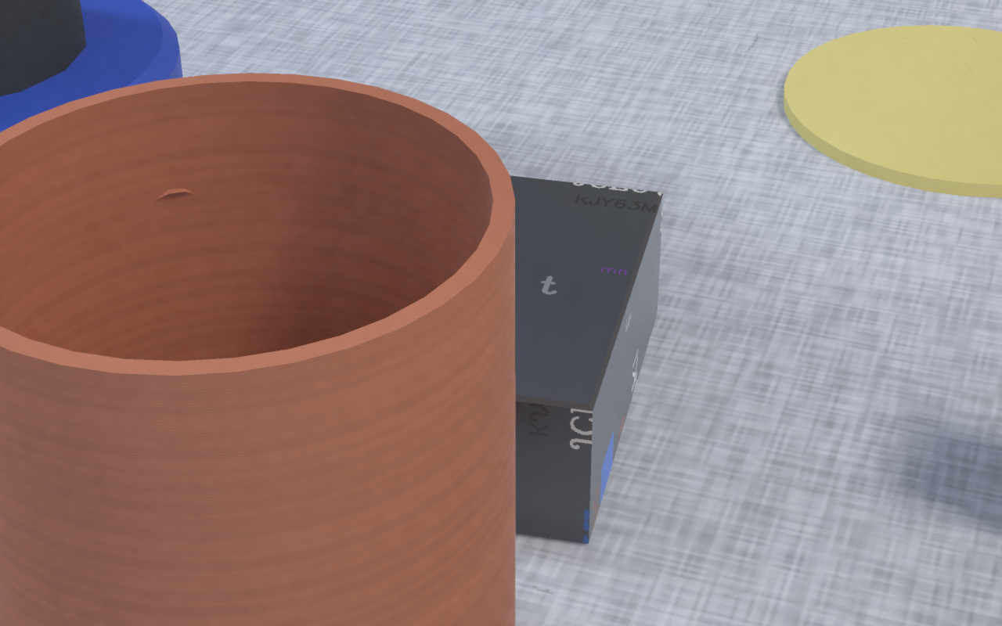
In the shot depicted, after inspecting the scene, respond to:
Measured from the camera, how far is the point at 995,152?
0.482 m

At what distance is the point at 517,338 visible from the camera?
0.353 metres

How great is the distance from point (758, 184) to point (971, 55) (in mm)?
102

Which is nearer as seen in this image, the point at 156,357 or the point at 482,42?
the point at 156,357

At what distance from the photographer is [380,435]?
22.3 centimetres

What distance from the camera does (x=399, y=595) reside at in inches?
9.41

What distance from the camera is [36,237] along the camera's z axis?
0.882 ft

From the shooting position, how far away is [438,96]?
0.520m

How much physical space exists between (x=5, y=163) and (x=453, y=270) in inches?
2.70

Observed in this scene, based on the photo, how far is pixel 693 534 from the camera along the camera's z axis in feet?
1.167

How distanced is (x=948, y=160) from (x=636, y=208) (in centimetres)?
12.4

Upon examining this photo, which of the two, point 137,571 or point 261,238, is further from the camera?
point 261,238

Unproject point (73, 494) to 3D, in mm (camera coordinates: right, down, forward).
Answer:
(-54, 23, 222)

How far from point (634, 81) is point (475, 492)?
11.90 inches

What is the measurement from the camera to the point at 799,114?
50.1cm

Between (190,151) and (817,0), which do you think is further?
(817,0)

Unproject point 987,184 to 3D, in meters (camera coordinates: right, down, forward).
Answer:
(0.129, -0.034, 0.467)

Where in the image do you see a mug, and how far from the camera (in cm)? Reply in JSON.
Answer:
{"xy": [269, 442], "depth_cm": 21.6}
